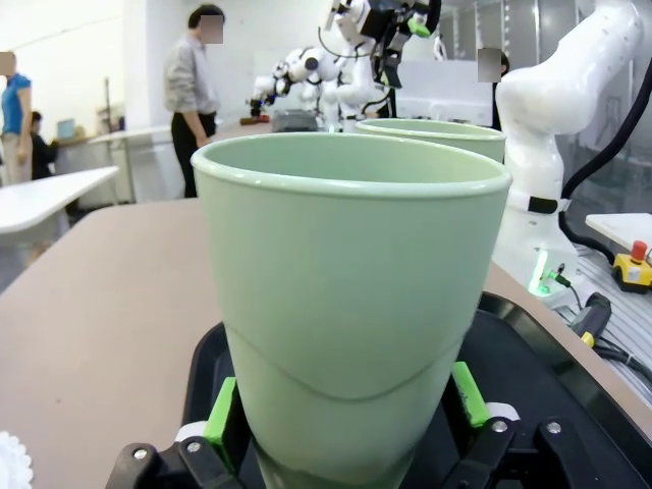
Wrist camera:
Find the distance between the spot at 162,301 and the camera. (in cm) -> 32.9 cm, roughly.
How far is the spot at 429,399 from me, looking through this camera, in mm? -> The spot at 429,399 sits about 91 mm away.
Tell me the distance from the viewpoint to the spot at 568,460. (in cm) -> The camera is 6.8 cm from the spot at 568,460.
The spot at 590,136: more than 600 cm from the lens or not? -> No
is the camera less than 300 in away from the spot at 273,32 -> Yes
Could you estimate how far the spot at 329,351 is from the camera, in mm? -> 72 mm, roughly.
